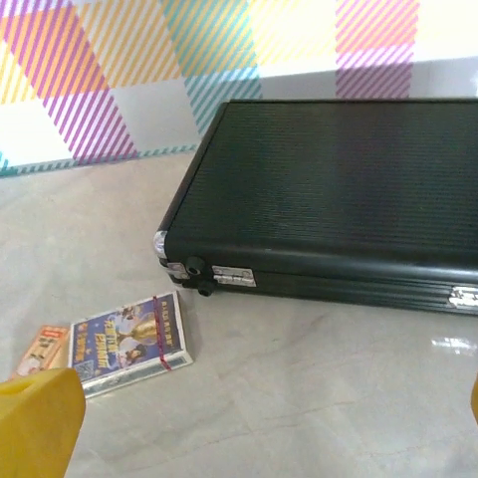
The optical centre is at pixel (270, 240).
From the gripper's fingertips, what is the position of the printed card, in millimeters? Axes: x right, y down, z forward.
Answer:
(-107, 40, 202)
